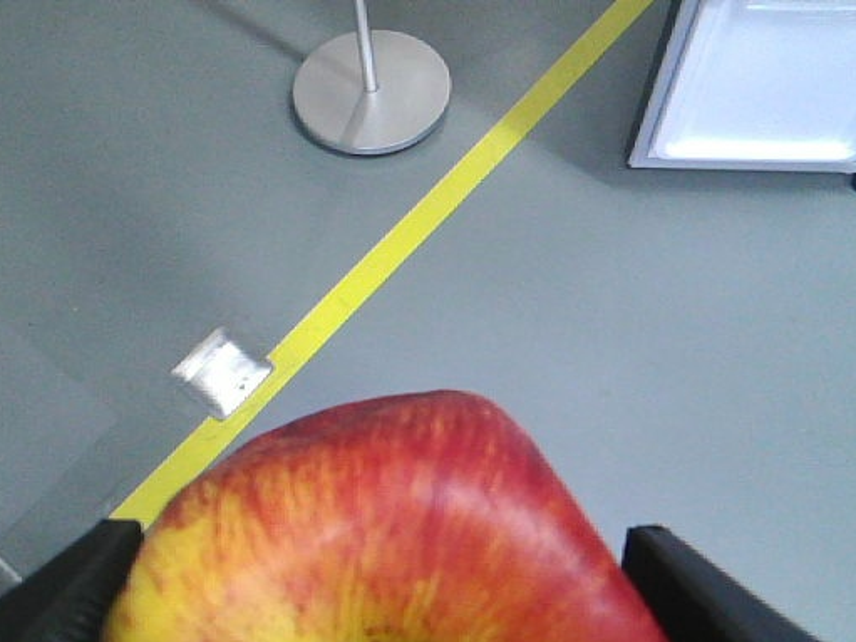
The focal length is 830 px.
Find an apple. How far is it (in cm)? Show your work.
Position in the image: (377, 610)
Endpoints: (118, 597), (639, 597)
Span in pixels = 639 - 118 = 521 px
Actual span ≈ 6.3 cm
Distance from the camera = focal length × actual span / span in pixels = 830 × 6.3 / 521 = 10.0 cm
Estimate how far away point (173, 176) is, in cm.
141.7
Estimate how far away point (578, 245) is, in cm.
131.5
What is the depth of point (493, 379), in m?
1.213
